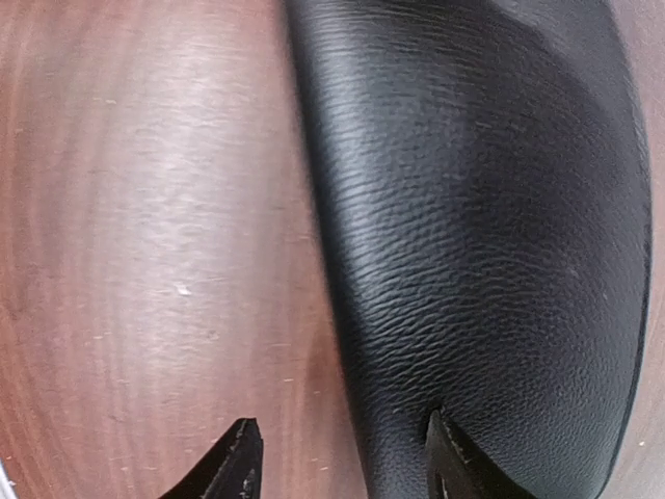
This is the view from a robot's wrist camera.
distance from the surface at [374, 470] to the surface at [282, 61]: 14.9 cm
the surface at [346, 189] distance from the surface at [355, 403]: 7.2 cm
depth reading for the surface at [282, 61]: 10.7 cm
the surface at [261, 152] distance from viewpoint: 11.1 cm
point-to-point distance the surface at [144, 318]–the surface at [261, 152]: 7.5 cm
